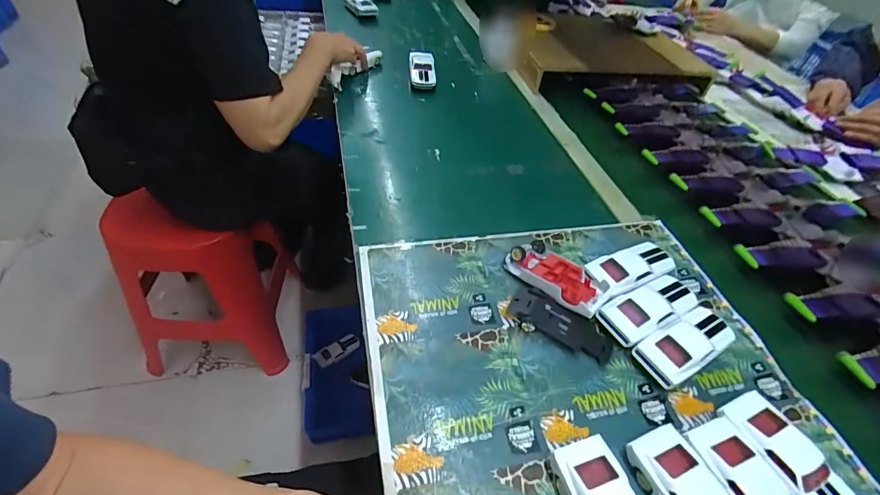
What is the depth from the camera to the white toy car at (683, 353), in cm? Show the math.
Edge pixels: (647, 372), (720, 317)
True span across the view ≈ 10.1 cm
Span in the image = √((720 - 647)² + (372 - 317)²) = 91 px
Focal length ≈ 410 px
Distance = focal length × true span / span in the image = 410 × 10.1 / 91 = 45.5 cm
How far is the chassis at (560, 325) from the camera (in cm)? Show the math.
Edge pixels: (513, 297), (612, 352)
True span across the view ≈ 13.0 cm
Span in the image = √((612 - 513)² + (352 - 297)²) = 113 px
Distance = focal length × true span / span in the image = 410 × 13.0 / 113 = 47.2 cm
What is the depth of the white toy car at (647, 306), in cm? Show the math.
Edge pixels: (608, 331), (683, 284)
True span across the view ≈ 10.5 cm
Span in the image = √((683 - 608)² + (331 - 284)²) = 89 px
Distance = focal length × true span / span in the image = 410 × 10.5 / 89 = 48.4 cm
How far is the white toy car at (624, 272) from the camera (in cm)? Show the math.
Edge pixels: (595, 282), (665, 250)
True span across the view ≈ 9.9 cm
Span in the image = √((665 - 595)² + (282 - 250)²) = 77 px
Distance = focal length × true span / span in the image = 410 × 9.9 / 77 = 52.7 cm
